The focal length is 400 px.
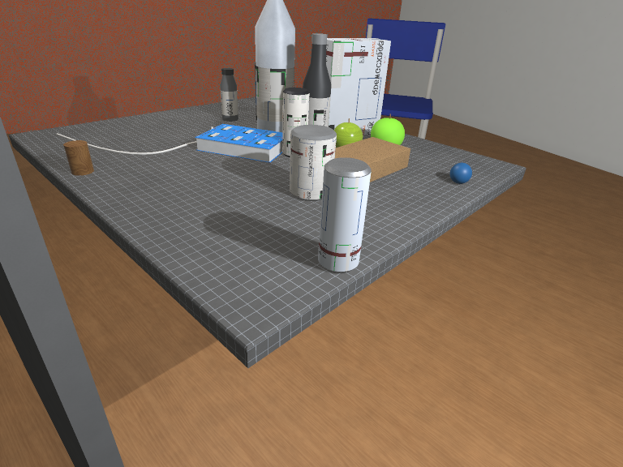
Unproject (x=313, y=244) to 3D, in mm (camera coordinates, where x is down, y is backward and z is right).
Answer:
(15, -548, 3)

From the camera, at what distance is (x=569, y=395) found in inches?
44.38

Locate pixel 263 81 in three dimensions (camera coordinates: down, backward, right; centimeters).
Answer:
(-34.1, -88.8, -10.8)

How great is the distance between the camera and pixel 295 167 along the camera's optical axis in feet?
2.106

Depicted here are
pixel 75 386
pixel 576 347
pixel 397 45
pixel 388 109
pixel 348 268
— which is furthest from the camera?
pixel 397 45

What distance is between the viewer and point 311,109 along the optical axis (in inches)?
32.70

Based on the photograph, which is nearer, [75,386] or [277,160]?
[75,386]

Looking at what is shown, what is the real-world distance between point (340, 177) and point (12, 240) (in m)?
0.300

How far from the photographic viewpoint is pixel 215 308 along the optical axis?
427 millimetres

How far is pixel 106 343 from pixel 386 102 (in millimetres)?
1770

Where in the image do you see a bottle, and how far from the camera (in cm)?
(273,62), 86.1 cm

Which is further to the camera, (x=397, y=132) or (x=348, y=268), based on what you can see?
(x=397, y=132)

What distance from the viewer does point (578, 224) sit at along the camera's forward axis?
203.3 cm

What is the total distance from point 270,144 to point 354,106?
0.850 feet

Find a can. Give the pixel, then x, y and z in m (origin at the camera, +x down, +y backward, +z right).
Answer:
(294,113), at (-0.238, -0.788, -0.035)

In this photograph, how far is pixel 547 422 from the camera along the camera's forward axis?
1050 mm

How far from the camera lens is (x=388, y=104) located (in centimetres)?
214.7

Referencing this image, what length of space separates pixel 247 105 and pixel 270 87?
1.136 feet

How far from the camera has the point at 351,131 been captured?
33.27 inches
